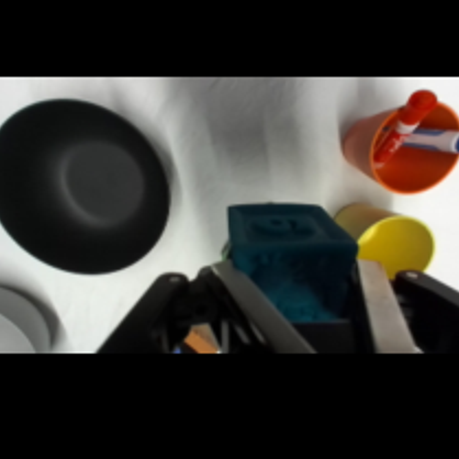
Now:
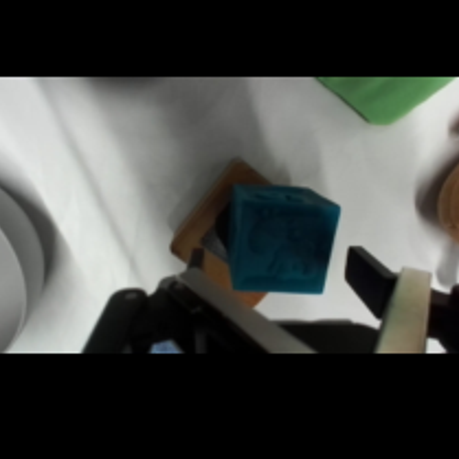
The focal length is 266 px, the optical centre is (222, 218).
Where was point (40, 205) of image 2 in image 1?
[51, 308]
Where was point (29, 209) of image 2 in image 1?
[44, 309]
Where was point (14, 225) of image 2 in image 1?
[36, 334]
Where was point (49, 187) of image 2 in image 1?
[58, 299]
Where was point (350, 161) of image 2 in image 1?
hidden
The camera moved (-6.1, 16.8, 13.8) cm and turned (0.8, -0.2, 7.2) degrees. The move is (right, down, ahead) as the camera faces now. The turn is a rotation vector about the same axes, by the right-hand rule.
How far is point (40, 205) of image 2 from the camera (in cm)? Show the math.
In image 1: (51, 308)
Lens distortion: small
With the camera's turn undone = (51, 308) rotated by (-0.8, 0.2, -7.2) degrees = (64, 333)
Shift in y = 333 - 205 = 128 px
Pixels from centre = 333 - 218 = 115 px
Depth = (focal length · move down - pixels from centre · move ahead) / shift = (266 · 16.8 - 115 · 13.8) / 128 = (4468.8 - 1587) / 128 = 2881.8 / 128 = 22.5 cm
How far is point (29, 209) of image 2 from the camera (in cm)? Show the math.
In image 1: (44, 309)
Lens distortion: small
With the camera's turn undone = (44, 309) rotated by (-0.8, 0.2, -7.2) degrees = (57, 335)
Shift in y = 335 - 209 = 126 px
Pixels from centre = 335 - 218 = 117 px
Depth = (focal length · move down - pixels from centre · move ahead) / shift = (266 · 16.8 - 117 · 13.8) / 126 = (4468.8 - 1614.6) / 126 = 2854.2 / 126 = 22.7 cm
